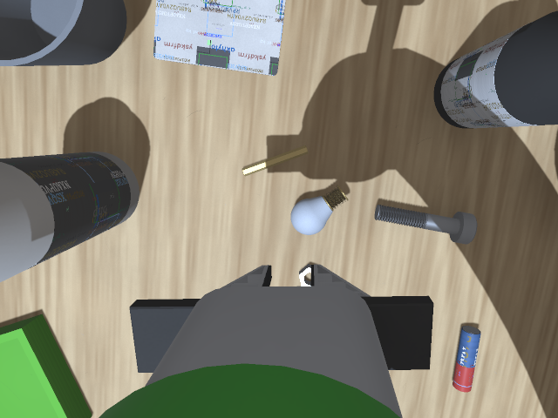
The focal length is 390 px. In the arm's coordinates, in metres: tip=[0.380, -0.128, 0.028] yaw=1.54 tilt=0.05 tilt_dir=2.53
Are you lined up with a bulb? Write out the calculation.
Bulb: pixel (316, 212)
Where the gripper would land: (295, 220)
Offset right in the picture ≈ 0.015 m
Offset up in the picture ≈ 0.006 m
Picture right, in the arm's axes = (cos(yaw), sin(yaw)) = (cos(1.54), sin(1.54)) = (0.031, 1.000)
Picture up, in the arm's axes = (-sin(yaw), cos(yaw)) = (-1.000, 0.031)
Move = offset right × picture right + offset up × picture up = 0.015 × (0.031, 1.000) + 0.006 × (-1.000, 0.031) = (-0.006, 0.015) m
Target = tip + move = (0.380, -0.128) + (-0.006, 0.015) = (0.374, -0.113) m
Distance to move = √((-0.006)² + 0.015²) = 0.016 m
Lined up (within 0.02 m)? 0.016 < 0.02, so yes
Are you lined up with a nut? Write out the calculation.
Nut: pixel (302, 273)
Where the gripper would land: (295, 220)
Offset right in the picture ≈ 0.005 m
Offset up in the picture ≈ -0.044 m
Picture right, in the arm's axes = (cos(yaw), sin(yaw)) = (cos(1.54), sin(1.54)) = (0.031, 1.000)
Picture up, in the arm's axes = (-sin(yaw), cos(yaw)) = (-1.000, 0.031)
Move = offset right × picture right + offset up × picture up = 0.005 × (0.031, 1.000) + (-0.044) × (-1.000, 0.031) = (0.044, 0.004) m
Target = tip + move = (0.380, -0.128) + (0.044, 0.004) = (0.424, -0.124) m
Distance to move = √(0.044² + 0.004²) = 0.044 m
Lined up (within 0.02 m)? 0.044 ≥ 0.02, so no
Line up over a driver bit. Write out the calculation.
Driver bit: pixel (275, 160)
Where the gripper would land: (295, 220)
Offset right in the picture ≈ -0.013 m
Offset up in the picture ≈ 0.041 m
Picture right, in the arm's axes = (cos(yaw), sin(yaw)) = (cos(1.54), sin(1.54)) = (0.031, 1.000)
Picture up, in the arm's axes = (-sin(yaw), cos(yaw)) = (-1.000, 0.031)
Move = offset right × picture right + offset up × picture up = -0.013 × (0.031, 1.000) + 0.041 × (-1.000, 0.031) = (-0.041, -0.012) m
Target = tip + move = (0.380, -0.128) + (-0.041, -0.012) = (0.339, -0.140) m
Distance to move = √((-0.041)² + (-0.012)²) = 0.043 m
Lined up before the move (within 0.02 m)? 0.043 ≥ 0.02, so no
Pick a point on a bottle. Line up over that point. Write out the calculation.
Bottle: pixel (26, 212)
Where the gripper would land: (295, 220)
Offset right in the picture ≈ -0.115 m
Offset up in the picture ≈ 0.026 m
Picture right, in the arm's axes = (cos(yaw), sin(yaw)) = (cos(1.54), sin(1.54)) = (0.031, 1.000)
Picture up, in the arm's axes = (-sin(yaw), cos(yaw)) = (-1.000, 0.031)
Move = offset right × picture right + offset up × picture up = -0.115 × (0.031, 1.000) + 0.026 × (-1.000, 0.031) = (-0.030, -0.114) m
Target = tip + move = (0.380, -0.128) + (-0.030, -0.114) = (0.350, -0.242) m
Distance to move = √((-0.030)² + (-0.114)²) = 0.118 m
Lined up before the move (within 0.02 m)? 0.118 ≥ 0.02, so no
